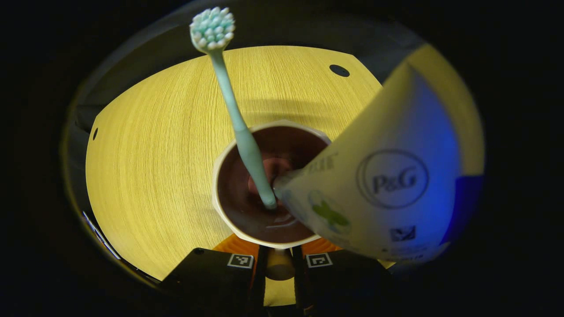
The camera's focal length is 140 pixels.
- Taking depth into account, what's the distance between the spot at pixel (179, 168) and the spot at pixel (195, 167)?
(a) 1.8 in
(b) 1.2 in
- (b) 1.2 in
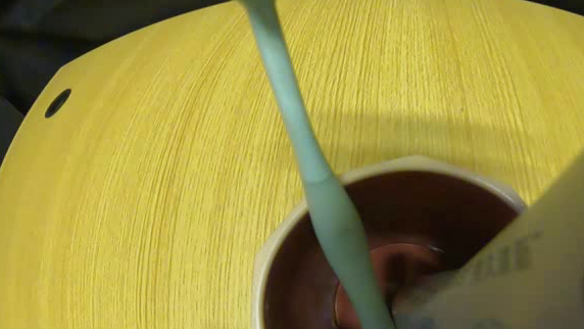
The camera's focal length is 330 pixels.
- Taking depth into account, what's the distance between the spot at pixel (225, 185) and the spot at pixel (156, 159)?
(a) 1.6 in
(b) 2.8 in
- (b) 2.8 in
